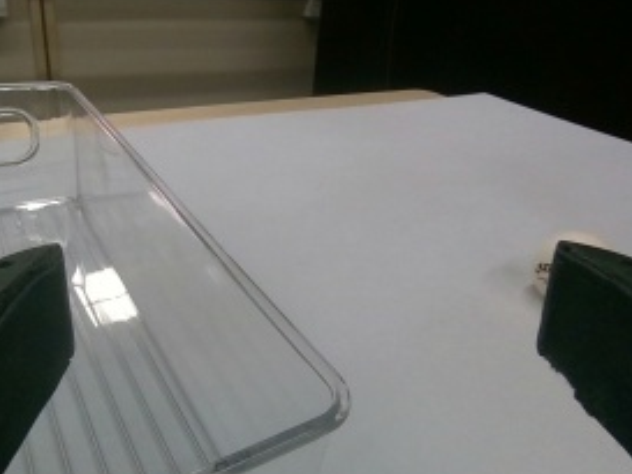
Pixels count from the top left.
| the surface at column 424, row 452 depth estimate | 0.19 m |
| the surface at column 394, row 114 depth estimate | 0.56 m |
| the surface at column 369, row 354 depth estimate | 0.23 m |
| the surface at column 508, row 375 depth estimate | 0.23 m |
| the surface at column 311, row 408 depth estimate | 0.12 m |
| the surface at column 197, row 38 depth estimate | 1.57 m |
